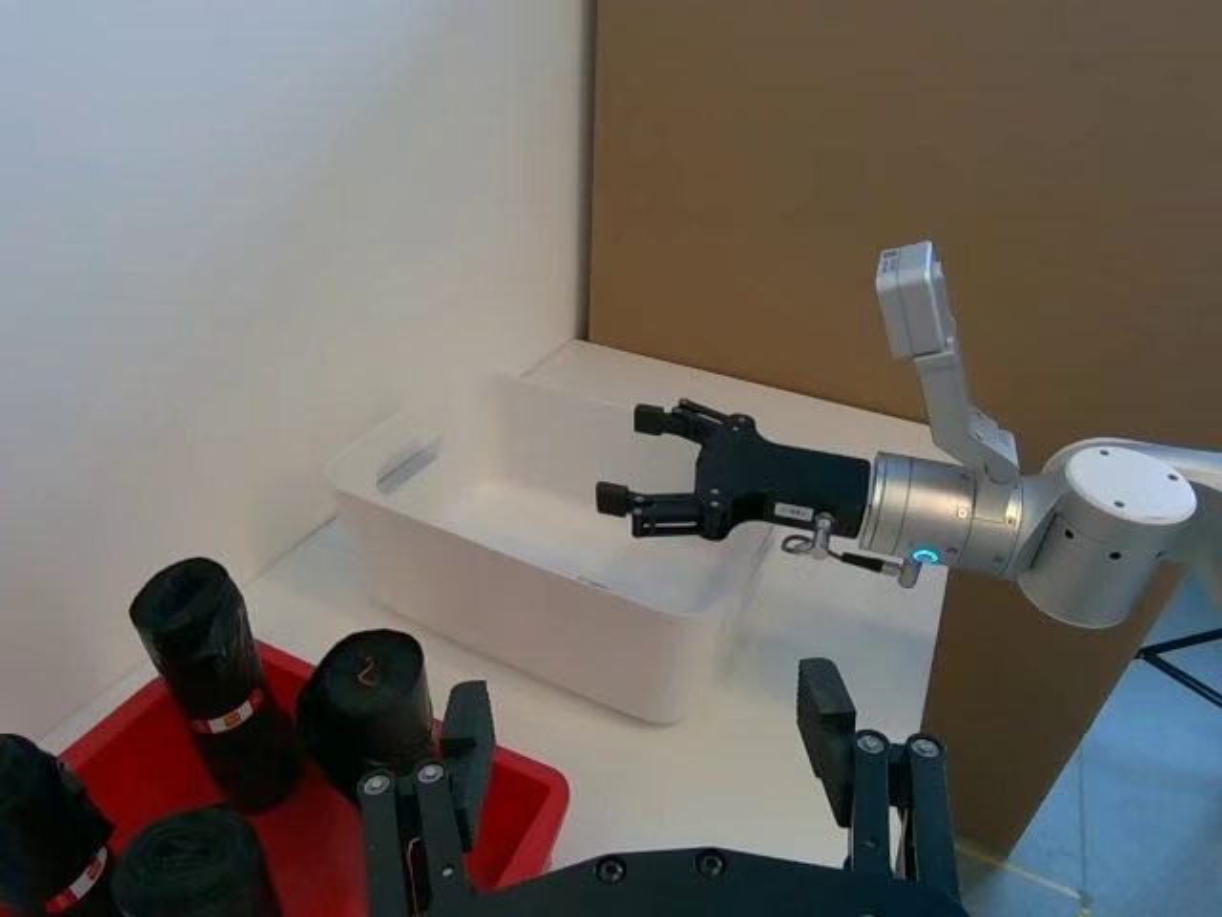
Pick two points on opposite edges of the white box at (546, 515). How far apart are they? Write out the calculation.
Physical span ≈ 21.6 cm
Edges: (487, 654), (595, 401)
Apparent span = √((595 − 487)² + (654 − 401)²) = 275 px
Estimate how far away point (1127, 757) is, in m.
1.33
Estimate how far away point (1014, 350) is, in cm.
75.8
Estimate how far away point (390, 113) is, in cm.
59.6
